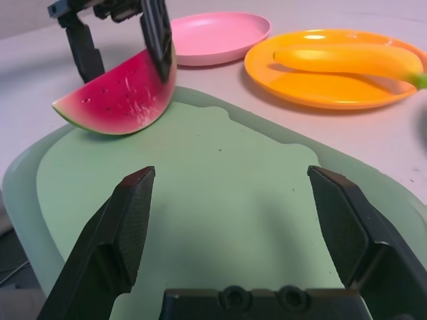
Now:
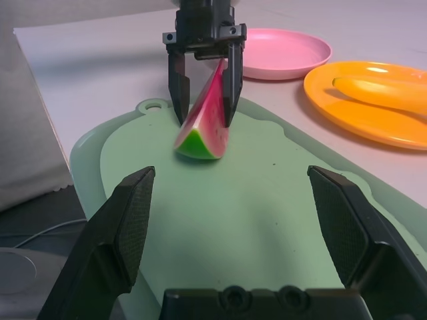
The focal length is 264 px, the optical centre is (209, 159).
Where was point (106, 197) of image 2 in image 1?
[43, 220]
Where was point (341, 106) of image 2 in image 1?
[284, 79]
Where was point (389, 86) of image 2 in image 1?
[325, 51]
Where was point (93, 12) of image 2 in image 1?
[28, 25]
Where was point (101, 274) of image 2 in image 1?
on the gripper
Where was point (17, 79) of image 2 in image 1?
out of view
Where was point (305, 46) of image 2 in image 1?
[245, 25]
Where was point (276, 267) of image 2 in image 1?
[228, 258]
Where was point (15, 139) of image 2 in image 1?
out of view
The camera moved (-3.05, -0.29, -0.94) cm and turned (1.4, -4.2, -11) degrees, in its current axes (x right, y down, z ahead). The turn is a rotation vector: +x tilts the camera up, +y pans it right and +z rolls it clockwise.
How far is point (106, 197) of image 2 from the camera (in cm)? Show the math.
Match in image 1: (43, 220)
Lens distortion: small
Corrected for the turn = (43, 220) rotated by (-1.4, 4.2, 11) degrees = (59, 194)
Parallax in x = 59 - 106 = -47 px
Pixels from centre = 59 - 209 = -150 px
Depth = (focal length × move right - pixels from centre × move ahead) / parallax = (264 × (-3.05) - (-150) × (-0.94)) / (-47) = (-805.2 - 141) / (-47) = -946.2 / (-47) = 20.1 cm
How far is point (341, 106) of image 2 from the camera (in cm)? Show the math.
Match in image 1: (284, 79)
Lens distortion: small
Corrected for the turn = (284, 79) rotated by (-1.4, 4.2, 11) degrees = (318, 102)
Parallax in x = 318 - 341 = -23 px
Pixels from centre = 318 - 209 = 109 px
Depth = (focal length × move right - pixels from centre × move ahead) / parallax = (264 × (-3.05) - 109 × (-0.94)) / (-23) = (-805.2 - (-102.46)) / (-23) = -702.74 / (-23) = 30.6 cm
